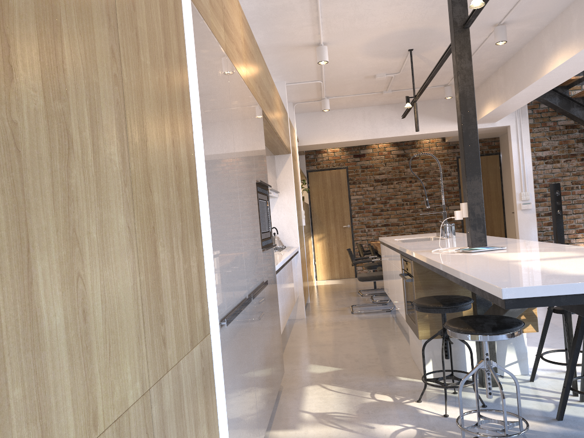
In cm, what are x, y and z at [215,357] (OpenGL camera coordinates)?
(-26, -44, -171)

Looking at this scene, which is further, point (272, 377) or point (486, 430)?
point (272, 377)

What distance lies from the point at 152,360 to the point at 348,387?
2.58 meters

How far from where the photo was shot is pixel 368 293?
25.1 feet

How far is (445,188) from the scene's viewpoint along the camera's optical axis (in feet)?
31.3

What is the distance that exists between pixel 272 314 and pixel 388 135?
531 centimetres

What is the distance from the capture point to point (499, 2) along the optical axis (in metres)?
4.26

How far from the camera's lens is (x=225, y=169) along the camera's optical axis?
2.14 meters

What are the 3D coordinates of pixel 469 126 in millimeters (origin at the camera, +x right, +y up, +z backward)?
(1137, 641, -3247)

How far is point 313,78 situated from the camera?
6063 mm

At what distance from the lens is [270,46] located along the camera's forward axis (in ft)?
15.9

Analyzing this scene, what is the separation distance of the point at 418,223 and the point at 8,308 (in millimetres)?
9343

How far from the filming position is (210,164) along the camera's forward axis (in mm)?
1880

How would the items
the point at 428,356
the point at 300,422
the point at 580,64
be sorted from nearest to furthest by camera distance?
the point at 300,422 < the point at 428,356 < the point at 580,64

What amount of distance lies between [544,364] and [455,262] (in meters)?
1.73

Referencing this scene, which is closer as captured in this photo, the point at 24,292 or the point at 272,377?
the point at 24,292

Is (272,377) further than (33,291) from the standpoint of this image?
Yes

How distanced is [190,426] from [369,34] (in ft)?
13.9

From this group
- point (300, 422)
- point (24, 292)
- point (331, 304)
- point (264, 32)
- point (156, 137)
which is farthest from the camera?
point (331, 304)

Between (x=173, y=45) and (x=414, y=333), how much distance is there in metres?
2.84

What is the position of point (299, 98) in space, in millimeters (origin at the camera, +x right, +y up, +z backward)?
(99, 1775, -7020)

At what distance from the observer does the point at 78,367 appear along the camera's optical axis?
0.83 metres

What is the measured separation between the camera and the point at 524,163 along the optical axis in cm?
770
